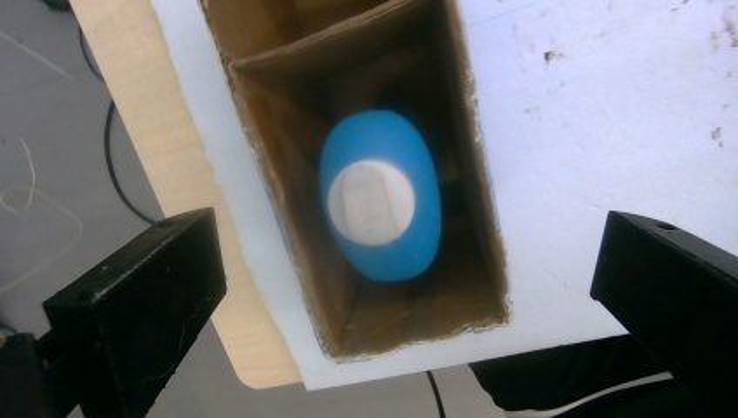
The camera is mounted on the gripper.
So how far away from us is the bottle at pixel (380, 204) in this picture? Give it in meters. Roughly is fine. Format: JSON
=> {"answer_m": 0.14}
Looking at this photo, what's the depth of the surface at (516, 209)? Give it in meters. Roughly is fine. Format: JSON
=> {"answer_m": 0.33}
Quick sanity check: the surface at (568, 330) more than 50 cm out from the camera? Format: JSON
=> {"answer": false}
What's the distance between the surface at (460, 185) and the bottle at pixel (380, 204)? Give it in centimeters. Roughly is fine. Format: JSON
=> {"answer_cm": 19}
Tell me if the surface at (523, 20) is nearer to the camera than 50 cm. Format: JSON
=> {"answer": true}
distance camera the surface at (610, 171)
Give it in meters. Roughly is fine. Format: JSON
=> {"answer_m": 0.31}
